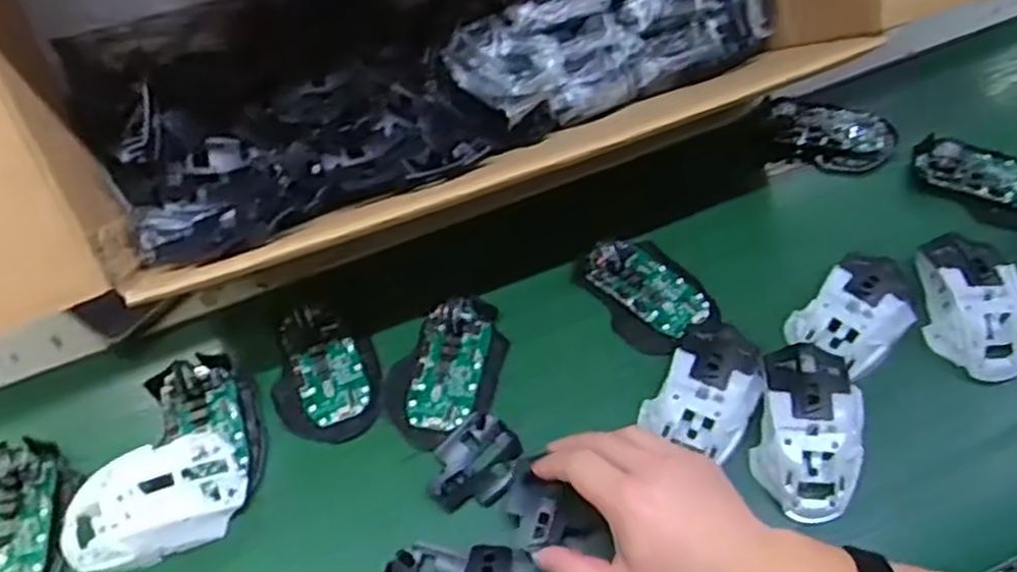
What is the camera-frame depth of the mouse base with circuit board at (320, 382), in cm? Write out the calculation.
Edge pixels: (324, 306), (324, 442)
True size across the line of sight ≈ 9.4 cm
Size in pixels = 442 - 306 = 136 px
Focal length ≈ 770 px
Depth = focal length × true size / size in pixels = 770 × 9.4 / 136 = 53.2 cm
